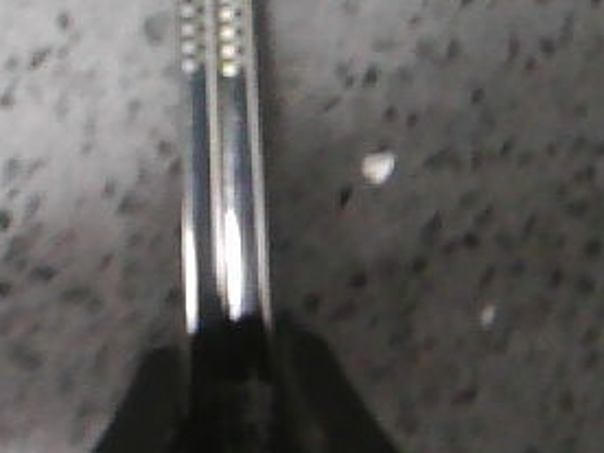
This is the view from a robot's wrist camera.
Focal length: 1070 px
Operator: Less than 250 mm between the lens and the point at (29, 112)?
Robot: yes
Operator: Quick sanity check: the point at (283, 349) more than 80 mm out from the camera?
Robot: yes
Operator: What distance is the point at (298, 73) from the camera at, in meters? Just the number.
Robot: 0.12
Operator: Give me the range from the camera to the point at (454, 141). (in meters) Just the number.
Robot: 0.12
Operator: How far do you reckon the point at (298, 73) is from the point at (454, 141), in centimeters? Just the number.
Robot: 2
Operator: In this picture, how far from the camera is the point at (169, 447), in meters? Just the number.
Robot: 0.09
